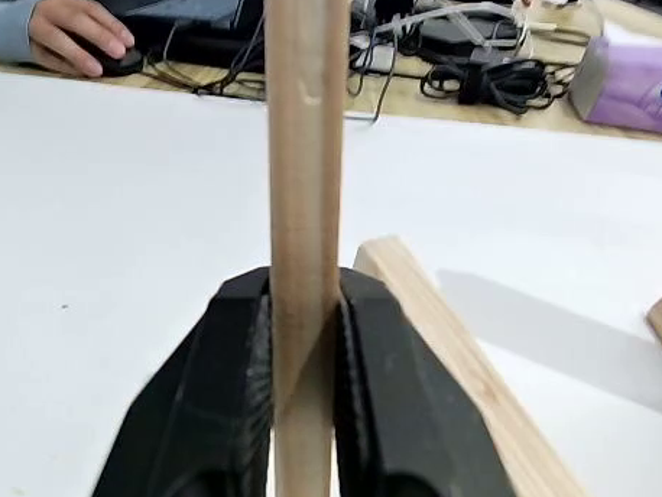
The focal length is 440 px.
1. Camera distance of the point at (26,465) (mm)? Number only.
133
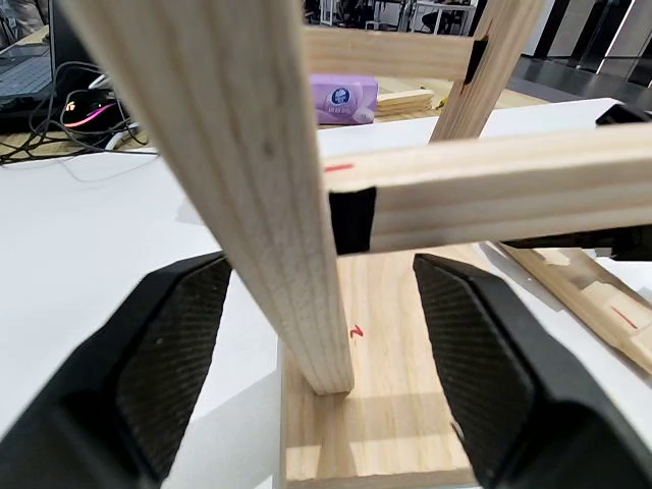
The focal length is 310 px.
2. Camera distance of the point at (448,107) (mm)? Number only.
229
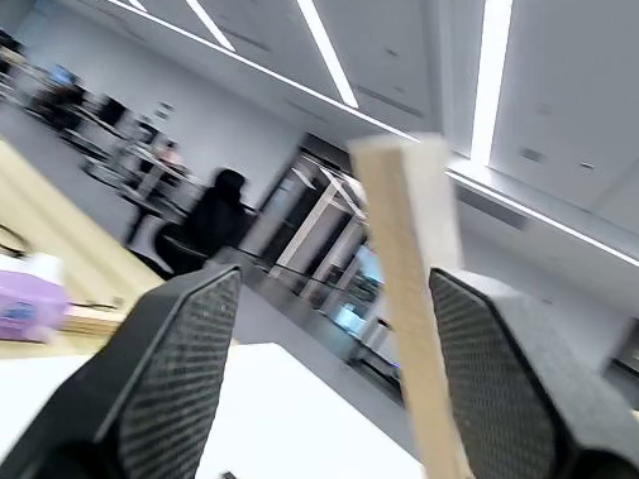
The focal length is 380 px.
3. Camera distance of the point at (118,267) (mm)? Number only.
962
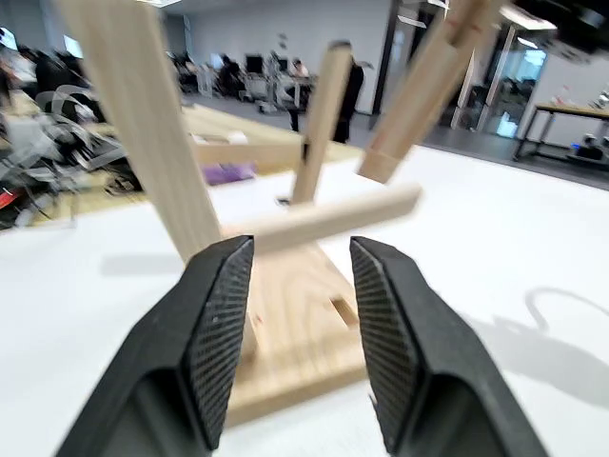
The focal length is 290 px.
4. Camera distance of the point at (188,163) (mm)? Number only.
106
